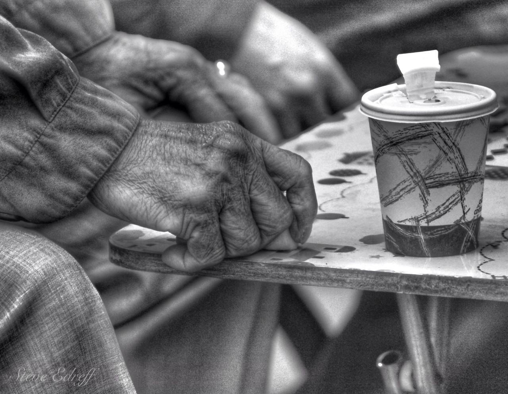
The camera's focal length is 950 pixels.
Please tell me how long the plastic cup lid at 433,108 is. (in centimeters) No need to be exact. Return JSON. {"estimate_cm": 8}
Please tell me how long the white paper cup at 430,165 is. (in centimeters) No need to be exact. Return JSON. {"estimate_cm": 10}
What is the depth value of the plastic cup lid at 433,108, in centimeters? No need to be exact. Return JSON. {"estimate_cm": 54}
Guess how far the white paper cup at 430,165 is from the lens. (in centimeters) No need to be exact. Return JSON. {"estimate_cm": 56}
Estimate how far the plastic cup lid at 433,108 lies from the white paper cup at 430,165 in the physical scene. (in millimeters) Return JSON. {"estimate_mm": 36}
